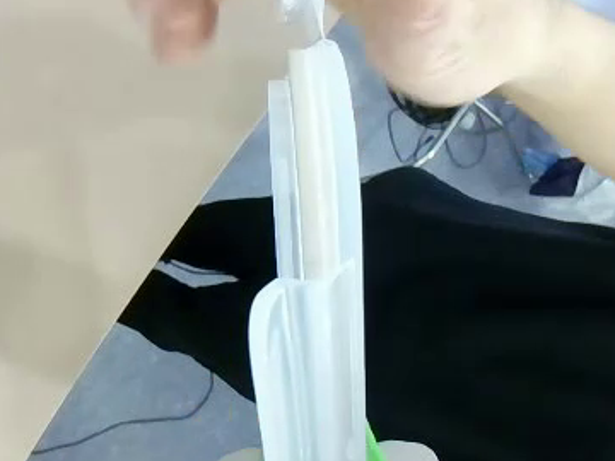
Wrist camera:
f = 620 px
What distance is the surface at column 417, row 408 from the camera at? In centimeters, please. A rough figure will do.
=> 55cm
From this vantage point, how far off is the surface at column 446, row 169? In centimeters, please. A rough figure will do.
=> 239cm
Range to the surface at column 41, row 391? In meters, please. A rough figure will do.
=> 0.48m
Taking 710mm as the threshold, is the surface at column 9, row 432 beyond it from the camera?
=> no
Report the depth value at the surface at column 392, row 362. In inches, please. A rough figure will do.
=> 23in
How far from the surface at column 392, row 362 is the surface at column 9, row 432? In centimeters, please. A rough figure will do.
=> 36cm
